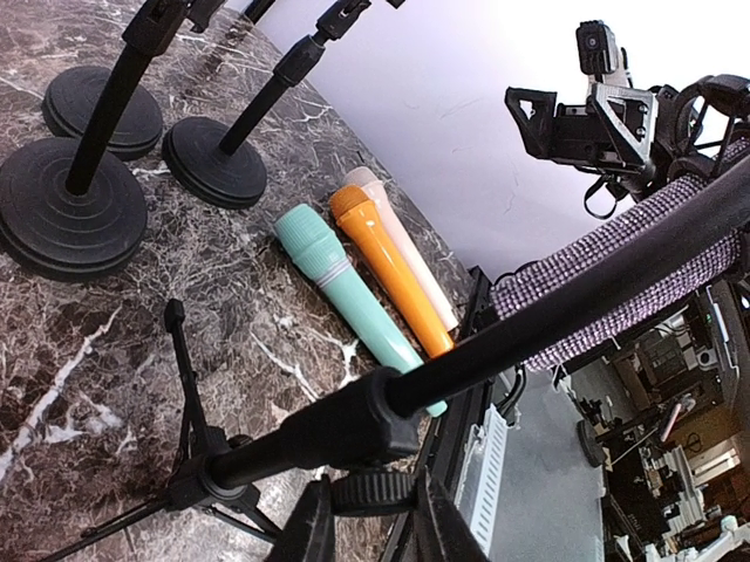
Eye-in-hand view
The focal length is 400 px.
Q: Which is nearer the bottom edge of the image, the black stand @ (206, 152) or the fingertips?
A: The fingertips.
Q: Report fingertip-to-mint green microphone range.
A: 0.261 metres.
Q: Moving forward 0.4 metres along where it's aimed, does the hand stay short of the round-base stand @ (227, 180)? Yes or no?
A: No.
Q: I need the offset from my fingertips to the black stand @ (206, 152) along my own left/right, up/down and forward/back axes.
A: 0.141 metres left, 0.061 metres up, 0.272 metres forward.
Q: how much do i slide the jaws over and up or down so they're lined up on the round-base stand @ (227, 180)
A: 0.122 metres left, 0.035 metres up.
